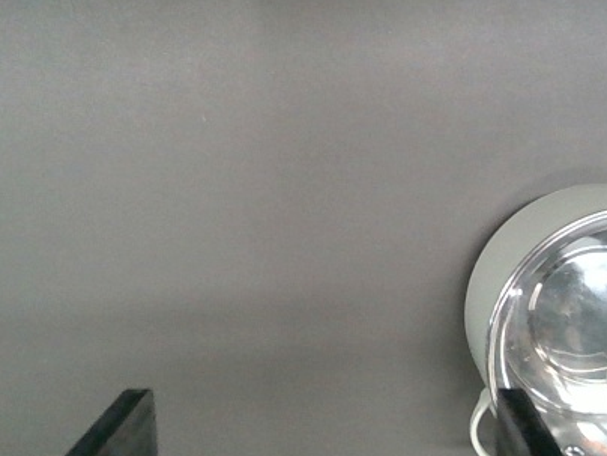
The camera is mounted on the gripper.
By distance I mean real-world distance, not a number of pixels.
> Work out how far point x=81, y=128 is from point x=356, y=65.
approximately 288 mm
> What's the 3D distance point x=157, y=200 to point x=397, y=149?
approximately 252 mm
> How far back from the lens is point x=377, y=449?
approximately 630 mm
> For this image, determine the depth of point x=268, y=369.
approximately 630 mm
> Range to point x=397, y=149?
approximately 570 mm
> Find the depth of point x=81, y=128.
approximately 609 mm
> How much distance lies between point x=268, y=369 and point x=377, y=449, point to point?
approximately 146 mm
